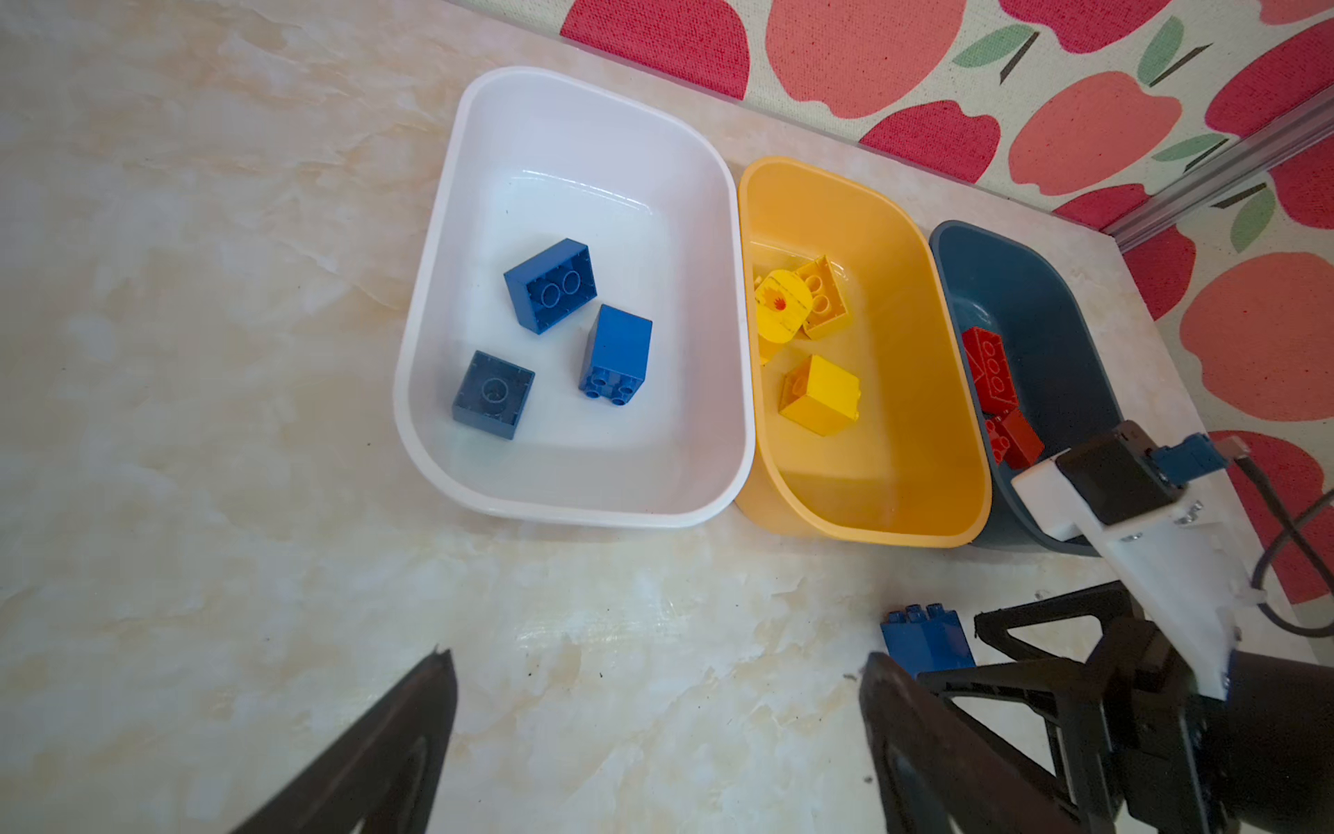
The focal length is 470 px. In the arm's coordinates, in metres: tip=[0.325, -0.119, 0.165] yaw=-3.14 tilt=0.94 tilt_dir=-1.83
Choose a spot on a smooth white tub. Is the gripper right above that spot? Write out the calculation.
Smooth white tub: at (426, 303)
Spot straight below the gripper: (548, 654)
Error right in the image ≈ -0.073 m
Error up in the image ≈ 0.129 m
Image right, in the arm's axes = (cos(yaw), sin(yaw)) = (cos(-3.14), sin(-3.14)) = (-1.000, -0.002)
Image up, in the arm's axes = (-sin(yaw), cos(yaw)) = (0.002, -1.000)
Move = error right × image right + error up × image up = -0.073 × (-1.000, -0.002) + 0.129 × (0.002, -1.000) = (0.073, -0.129) m
Target = tip + move = (0.325, -0.119) + (0.073, -0.129) = (0.398, -0.248) m
Distance to move = √(0.073² + (-0.129)²) = 0.148 m
Lined up (within 0.02 m)? 0.148 ≥ 0.02, so no
